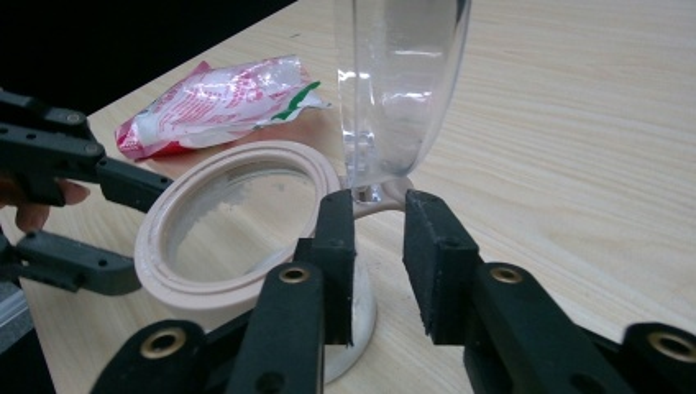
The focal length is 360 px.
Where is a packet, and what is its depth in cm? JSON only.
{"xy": [228, 100], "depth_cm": 32.4}
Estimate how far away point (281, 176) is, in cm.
16.6
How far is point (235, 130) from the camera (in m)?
0.264
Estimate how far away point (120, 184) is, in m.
0.165
